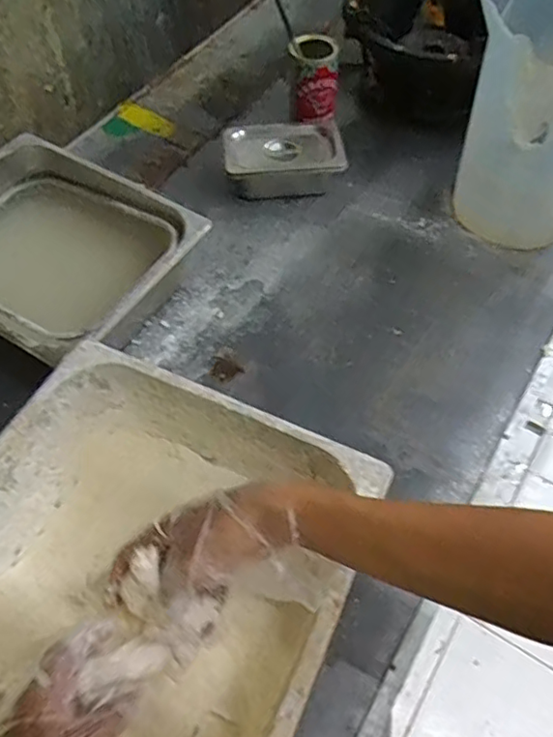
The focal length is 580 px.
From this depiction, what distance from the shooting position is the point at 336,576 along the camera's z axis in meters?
0.443

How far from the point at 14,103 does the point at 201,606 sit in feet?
4.114

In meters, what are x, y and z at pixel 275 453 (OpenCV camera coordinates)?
(-0.001, 0.080, 0.550)

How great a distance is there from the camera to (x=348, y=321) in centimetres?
76.6

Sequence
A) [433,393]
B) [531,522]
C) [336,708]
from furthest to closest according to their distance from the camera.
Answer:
[433,393]
[336,708]
[531,522]

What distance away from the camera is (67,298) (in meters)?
0.888

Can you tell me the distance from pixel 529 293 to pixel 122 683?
67.2 cm

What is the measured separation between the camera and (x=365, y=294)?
2.613 feet

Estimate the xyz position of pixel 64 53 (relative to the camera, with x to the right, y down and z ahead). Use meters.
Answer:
(-0.486, -0.721, 1.336)

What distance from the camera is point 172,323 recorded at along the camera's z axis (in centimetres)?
77.3

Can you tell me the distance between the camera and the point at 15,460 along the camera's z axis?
0.528m

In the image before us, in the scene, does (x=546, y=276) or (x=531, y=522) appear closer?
(x=531, y=522)

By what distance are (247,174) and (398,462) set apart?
1.564 feet

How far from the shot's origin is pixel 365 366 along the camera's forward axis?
28.54 inches

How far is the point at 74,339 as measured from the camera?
2.136ft

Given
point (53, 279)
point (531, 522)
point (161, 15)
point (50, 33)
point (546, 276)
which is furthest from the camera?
point (161, 15)

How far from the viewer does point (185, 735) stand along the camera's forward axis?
482 millimetres

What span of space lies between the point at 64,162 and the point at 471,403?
63.4 cm

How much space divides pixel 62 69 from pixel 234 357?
3.330 feet

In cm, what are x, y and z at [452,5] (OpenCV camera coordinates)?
(35.6, -73.3, 117.9)

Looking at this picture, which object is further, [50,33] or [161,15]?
[161,15]

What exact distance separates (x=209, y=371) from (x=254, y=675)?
13.70 inches

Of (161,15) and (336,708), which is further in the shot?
(161,15)
